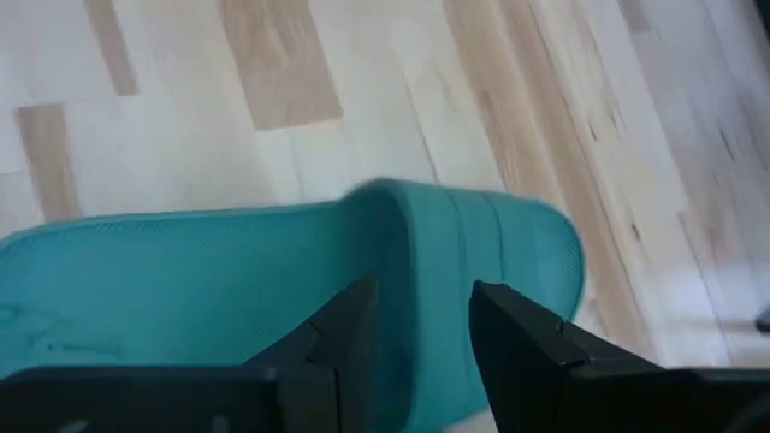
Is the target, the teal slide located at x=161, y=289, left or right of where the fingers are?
left

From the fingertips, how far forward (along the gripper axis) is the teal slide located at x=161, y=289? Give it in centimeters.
3.0 cm

